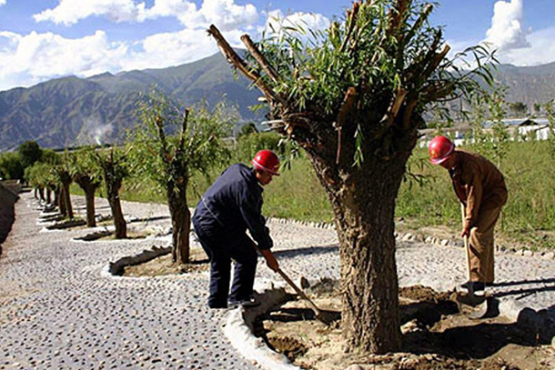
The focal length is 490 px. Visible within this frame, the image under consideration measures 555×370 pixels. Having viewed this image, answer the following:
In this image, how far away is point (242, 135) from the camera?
906 inches

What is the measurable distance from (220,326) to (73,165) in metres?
12.8

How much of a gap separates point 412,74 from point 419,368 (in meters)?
2.19

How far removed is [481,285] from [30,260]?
8855mm

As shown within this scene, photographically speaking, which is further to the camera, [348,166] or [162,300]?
[162,300]

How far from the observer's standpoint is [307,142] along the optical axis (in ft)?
12.7

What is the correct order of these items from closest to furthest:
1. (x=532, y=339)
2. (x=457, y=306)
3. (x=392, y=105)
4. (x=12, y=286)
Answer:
1. (x=392, y=105)
2. (x=532, y=339)
3. (x=457, y=306)
4. (x=12, y=286)

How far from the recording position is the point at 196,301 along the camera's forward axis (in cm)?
563

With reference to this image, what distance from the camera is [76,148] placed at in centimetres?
1579

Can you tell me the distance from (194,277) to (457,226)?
5211mm

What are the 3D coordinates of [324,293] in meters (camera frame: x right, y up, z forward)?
(0.58, -1.33, 6.03)

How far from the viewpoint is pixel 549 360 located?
3.87m

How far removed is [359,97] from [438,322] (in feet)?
8.32

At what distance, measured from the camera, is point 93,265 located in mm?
8740

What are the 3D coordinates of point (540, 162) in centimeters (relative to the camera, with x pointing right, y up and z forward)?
(716, 62, 1339)

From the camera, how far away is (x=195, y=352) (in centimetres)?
421

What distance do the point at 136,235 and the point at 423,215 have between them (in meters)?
7.54

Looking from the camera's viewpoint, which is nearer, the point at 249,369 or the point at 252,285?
the point at 249,369

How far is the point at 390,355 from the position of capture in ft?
13.1

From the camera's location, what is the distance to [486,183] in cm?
533

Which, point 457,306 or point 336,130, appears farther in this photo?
point 457,306

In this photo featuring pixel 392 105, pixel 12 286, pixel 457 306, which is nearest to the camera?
pixel 392 105

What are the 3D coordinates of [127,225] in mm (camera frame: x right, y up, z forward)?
(-4763, -1272, 15483)
